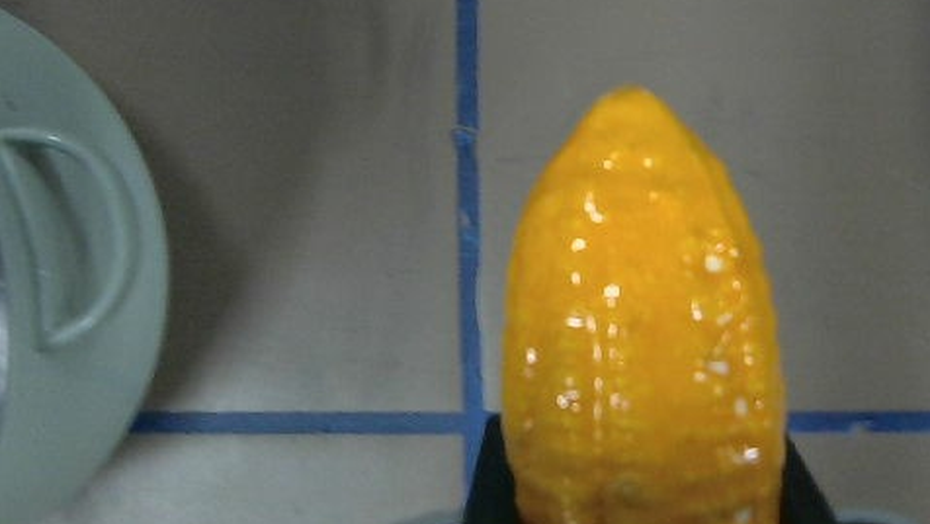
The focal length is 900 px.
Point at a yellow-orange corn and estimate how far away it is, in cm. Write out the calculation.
Position in the image: (645, 401)
Opposite edges: (505, 349), (778, 349)
Apparent size = 778 - 505 = 273 px
Actual size ≈ 4.0 cm
Depth = focal length · actual size / apparent size = 900 · 4.0 / 273 = 13.2 cm
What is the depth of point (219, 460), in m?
0.414
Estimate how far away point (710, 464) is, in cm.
12.0
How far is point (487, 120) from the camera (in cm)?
41.2
